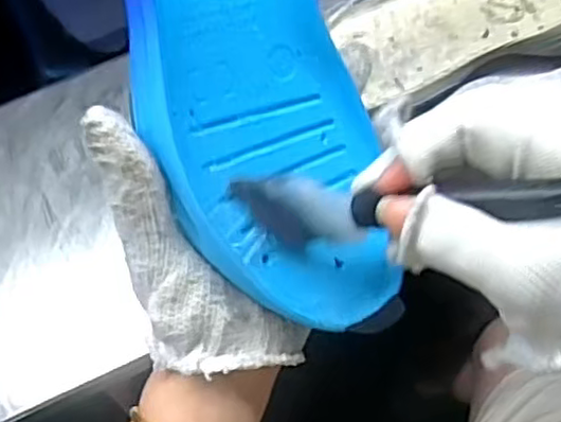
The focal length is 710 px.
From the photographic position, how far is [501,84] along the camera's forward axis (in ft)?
1.906

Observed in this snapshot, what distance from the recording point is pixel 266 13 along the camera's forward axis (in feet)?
1.023

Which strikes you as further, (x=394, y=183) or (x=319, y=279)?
(x=319, y=279)

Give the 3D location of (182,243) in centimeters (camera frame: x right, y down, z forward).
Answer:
(-4.0, 1.4, 30.2)

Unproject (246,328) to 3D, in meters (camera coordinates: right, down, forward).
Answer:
(-0.015, 0.053, 0.315)

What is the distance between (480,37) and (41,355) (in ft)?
1.388

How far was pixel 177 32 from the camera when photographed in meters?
0.289

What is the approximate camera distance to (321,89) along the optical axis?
329 millimetres

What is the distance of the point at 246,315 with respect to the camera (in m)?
0.315

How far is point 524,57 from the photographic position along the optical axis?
1.867ft

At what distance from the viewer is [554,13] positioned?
56.7 cm

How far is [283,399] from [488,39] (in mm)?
568

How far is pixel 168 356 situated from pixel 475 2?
414mm

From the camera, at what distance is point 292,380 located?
93.6 cm

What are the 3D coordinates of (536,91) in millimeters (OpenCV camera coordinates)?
(213, -98, 577)

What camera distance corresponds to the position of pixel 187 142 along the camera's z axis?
0.298m

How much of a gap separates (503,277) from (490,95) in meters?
0.371

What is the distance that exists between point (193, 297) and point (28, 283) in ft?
0.979
